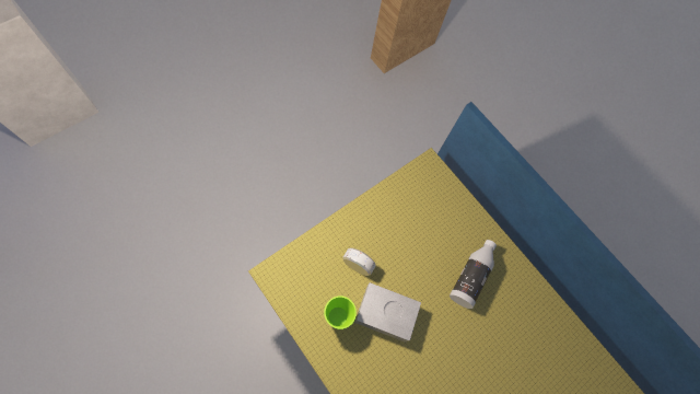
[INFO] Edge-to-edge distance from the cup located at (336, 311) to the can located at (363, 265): 0.09 m
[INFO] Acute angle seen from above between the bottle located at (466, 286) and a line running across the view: 58 degrees
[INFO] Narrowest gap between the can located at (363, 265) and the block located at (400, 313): 0.02 m
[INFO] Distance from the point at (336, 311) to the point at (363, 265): 0.15 m
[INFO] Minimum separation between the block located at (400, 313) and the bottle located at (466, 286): 0.09 m
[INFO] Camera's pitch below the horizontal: 68 degrees
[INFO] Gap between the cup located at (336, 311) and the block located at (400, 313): 0.01 m
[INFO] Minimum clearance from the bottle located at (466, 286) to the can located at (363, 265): 0.21 m
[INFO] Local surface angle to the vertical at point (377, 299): 90 degrees
